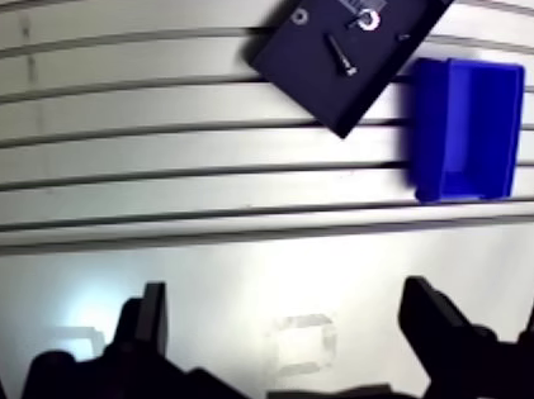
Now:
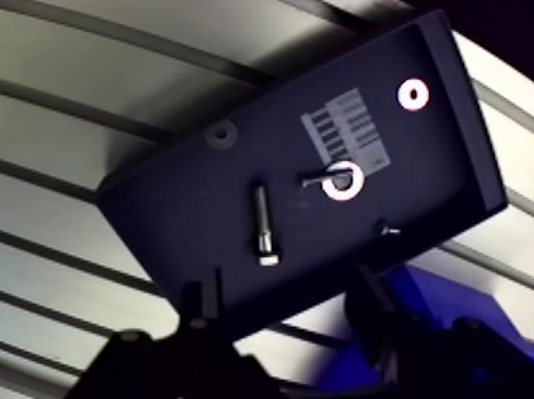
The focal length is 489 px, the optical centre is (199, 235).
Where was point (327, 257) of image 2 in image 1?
[379, 64]
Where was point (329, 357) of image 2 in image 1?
[407, 136]
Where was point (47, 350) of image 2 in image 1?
[241, 200]
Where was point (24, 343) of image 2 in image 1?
[225, 203]
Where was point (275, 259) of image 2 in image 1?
[355, 69]
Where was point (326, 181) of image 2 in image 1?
[359, 22]
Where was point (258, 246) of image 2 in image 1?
[343, 66]
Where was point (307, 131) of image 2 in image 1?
[339, 0]
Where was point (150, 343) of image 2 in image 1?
on the gripper
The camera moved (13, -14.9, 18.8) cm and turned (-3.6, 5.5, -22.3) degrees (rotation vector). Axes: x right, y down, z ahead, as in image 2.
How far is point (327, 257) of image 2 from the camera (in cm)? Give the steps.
Same point in image 1: (379, 64)
Lens distortion: too large to triangulate
Estimated depth: about 29.5 cm
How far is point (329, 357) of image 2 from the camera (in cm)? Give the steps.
Same point in image 1: (407, 136)
Lens distortion: too large to triangulate
Estimated depth: about 34.3 cm
